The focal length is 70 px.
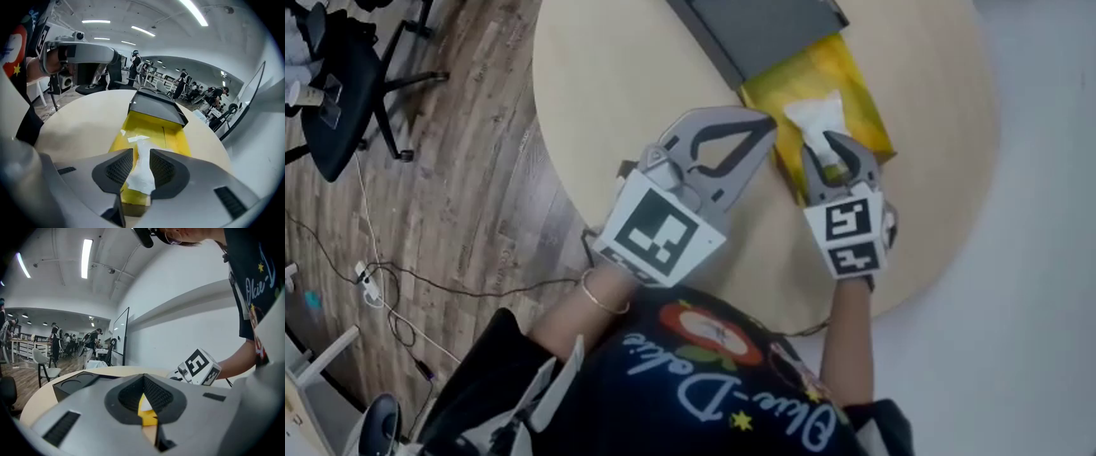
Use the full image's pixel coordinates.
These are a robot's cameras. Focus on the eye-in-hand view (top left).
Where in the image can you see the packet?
(141, 173)

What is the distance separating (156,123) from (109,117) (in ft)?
0.59

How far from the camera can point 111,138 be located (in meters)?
0.18

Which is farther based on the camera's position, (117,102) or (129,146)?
(117,102)

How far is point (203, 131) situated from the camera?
343 millimetres

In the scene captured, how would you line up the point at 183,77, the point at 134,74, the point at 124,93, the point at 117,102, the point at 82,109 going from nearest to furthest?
1. the point at 82,109
2. the point at 117,102
3. the point at 124,93
4. the point at 134,74
5. the point at 183,77

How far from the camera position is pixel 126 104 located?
1.110 ft

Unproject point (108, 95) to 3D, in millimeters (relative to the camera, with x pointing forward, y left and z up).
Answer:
(363, 194, 113)

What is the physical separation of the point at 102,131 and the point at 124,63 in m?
2.81

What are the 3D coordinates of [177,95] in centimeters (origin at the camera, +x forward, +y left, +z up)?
(303.1, -176.1, 97.8)

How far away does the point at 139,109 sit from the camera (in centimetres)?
22.0

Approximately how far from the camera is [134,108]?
0.22 m

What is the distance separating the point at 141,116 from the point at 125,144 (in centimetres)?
11.0

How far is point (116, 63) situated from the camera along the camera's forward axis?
1.14m

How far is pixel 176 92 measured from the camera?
2995mm

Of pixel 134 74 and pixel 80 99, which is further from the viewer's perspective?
pixel 134 74

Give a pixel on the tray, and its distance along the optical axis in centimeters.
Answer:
(151,127), 24.1 centimeters

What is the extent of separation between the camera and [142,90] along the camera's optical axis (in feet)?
1.07

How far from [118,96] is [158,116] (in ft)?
0.92
